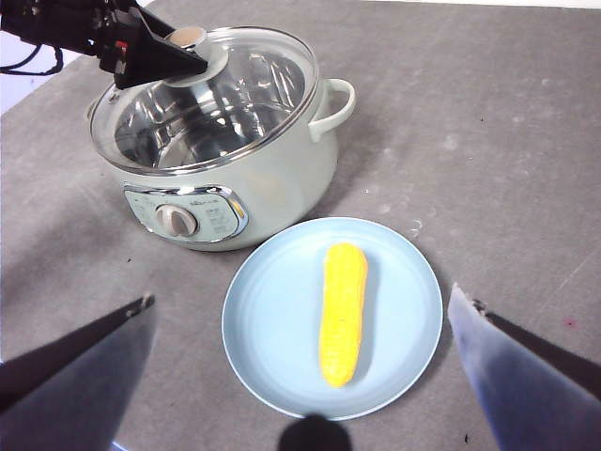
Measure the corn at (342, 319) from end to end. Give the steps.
Real size ≈ 12.9 cm
Endpoints: (338, 386), (347, 243)
Size in the image = √((347 - 338)² + (386 - 243)²) = 143 px
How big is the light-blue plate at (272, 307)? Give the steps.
Real size ≈ 19.7 cm
Endpoints: (223, 318), (441, 318)
Size in the image = 441 - 223 = 218 px
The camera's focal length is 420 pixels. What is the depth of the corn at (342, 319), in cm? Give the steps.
Distance from the camera = focal length · real size / size in the image = 420 · 12.9 / 143 = 37.9 cm
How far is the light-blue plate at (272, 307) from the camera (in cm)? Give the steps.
Distance from the camera = focal length · real size / size in the image = 420 · 19.7 / 218 = 38.0 cm
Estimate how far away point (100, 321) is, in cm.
10.6
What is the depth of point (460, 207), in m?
0.45
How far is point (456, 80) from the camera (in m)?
0.59
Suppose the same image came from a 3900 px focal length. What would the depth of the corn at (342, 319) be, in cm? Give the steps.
Distance from the camera = focal length · real size / size in the image = 3900 · 12.9 / 143 = 351.8 cm
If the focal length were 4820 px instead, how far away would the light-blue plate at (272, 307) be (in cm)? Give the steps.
Distance from the camera = focal length · real size / size in the image = 4820 · 19.7 / 218 = 435.6 cm
